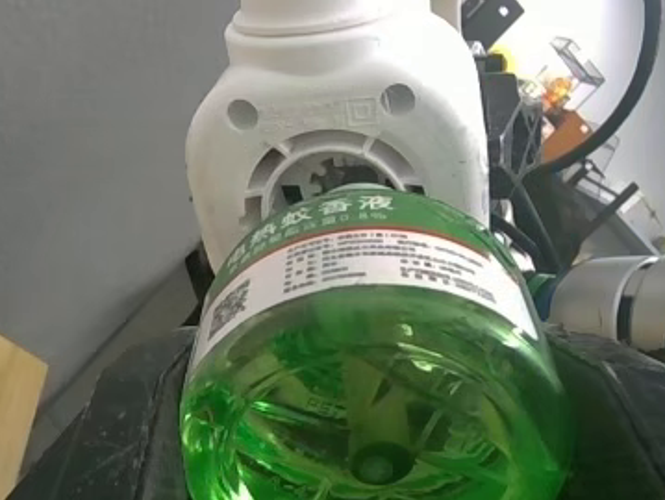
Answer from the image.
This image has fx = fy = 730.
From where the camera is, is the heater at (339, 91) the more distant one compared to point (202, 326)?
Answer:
yes
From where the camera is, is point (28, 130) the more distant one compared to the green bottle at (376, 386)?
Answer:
yes
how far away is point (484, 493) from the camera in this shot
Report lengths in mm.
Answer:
84 mm, roughly.
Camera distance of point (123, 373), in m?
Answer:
Point (123, 373) sits about 0.079 m away.
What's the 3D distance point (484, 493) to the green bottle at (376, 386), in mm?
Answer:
20 mm
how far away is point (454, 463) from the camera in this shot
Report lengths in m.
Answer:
Roughly 0.083 m.
